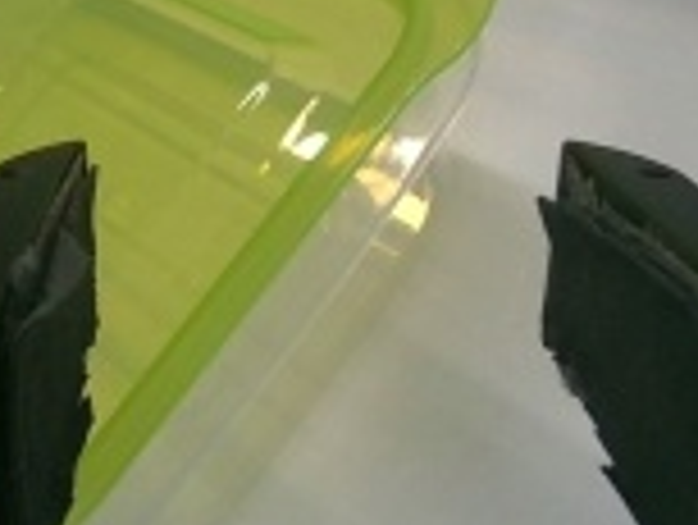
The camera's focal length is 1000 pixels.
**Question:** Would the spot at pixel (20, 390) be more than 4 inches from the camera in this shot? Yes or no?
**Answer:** No.

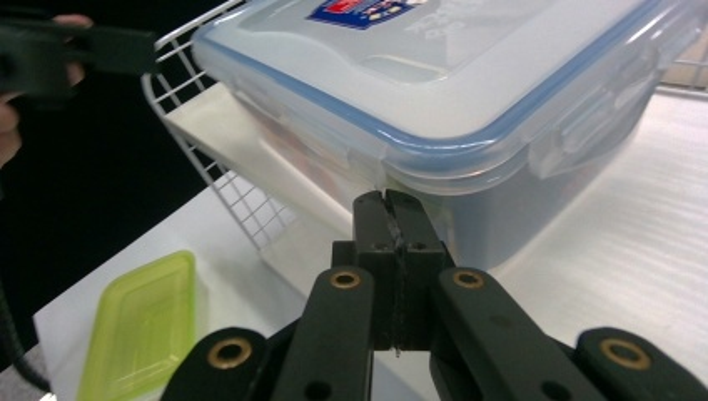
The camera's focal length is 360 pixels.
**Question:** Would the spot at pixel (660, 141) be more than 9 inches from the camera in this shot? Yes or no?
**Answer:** Yes.

